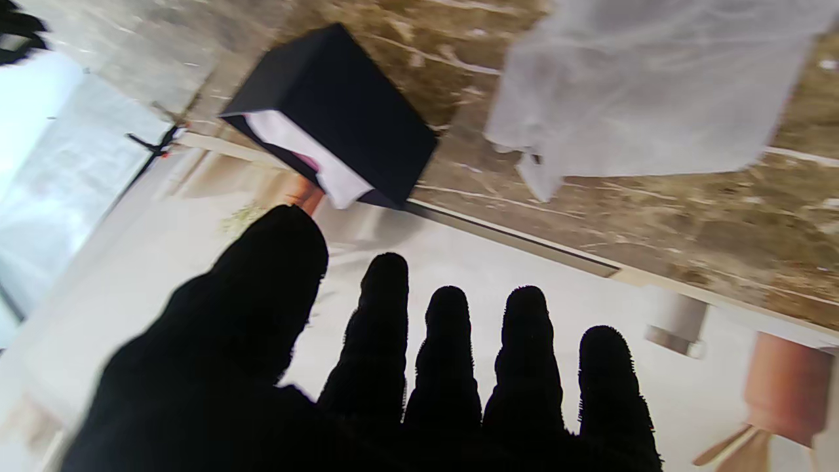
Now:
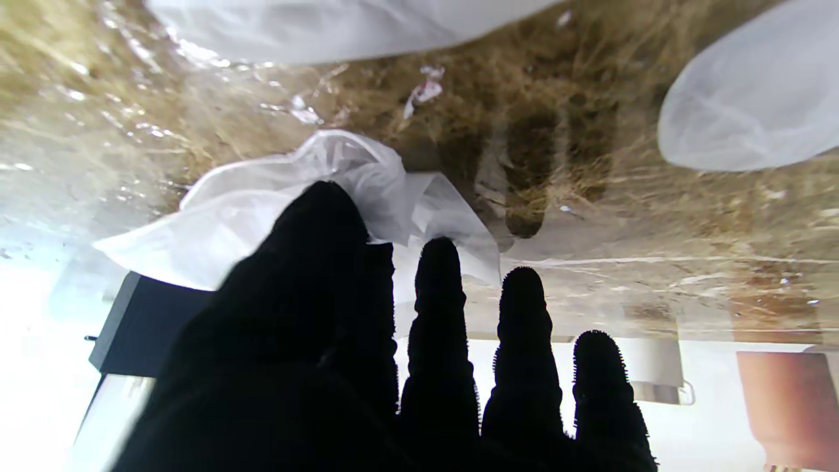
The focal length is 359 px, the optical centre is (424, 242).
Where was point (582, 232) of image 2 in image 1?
[805, 101]
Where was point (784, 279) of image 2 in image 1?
out of view
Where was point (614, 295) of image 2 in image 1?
[732, 211]
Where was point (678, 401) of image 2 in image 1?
[687, 353]
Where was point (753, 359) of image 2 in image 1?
[769, 341]
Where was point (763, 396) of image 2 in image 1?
[765, 371]
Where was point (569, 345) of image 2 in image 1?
[604, 282]
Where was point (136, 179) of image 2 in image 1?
out of view
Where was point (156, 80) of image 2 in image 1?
out of view
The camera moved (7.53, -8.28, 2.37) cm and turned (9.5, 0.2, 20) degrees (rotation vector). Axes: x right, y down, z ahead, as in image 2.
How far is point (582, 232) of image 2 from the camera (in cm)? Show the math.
In image 1: (805, 101)
Lens distortion: too large to triangulate
Depth by eye ≈ 13.8 cm
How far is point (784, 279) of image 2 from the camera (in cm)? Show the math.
In image 1: out of view, so can't triangulate
Depth by eye ≈ 16.4 cm
